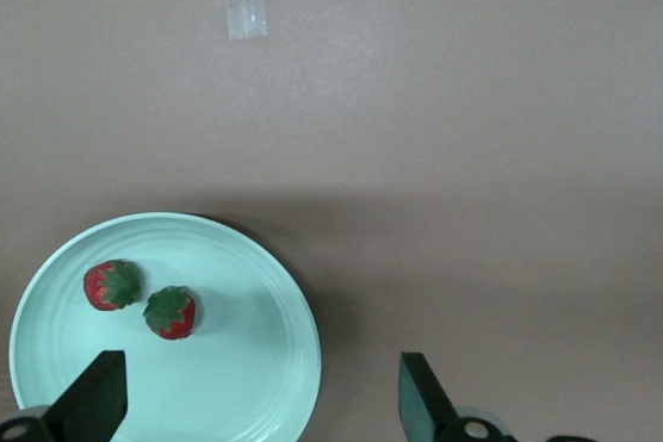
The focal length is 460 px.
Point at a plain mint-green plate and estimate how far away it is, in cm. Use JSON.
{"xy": [242, 397], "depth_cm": 31.6}
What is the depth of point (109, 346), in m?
0.312
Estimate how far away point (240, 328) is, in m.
0.311
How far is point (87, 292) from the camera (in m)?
0.281
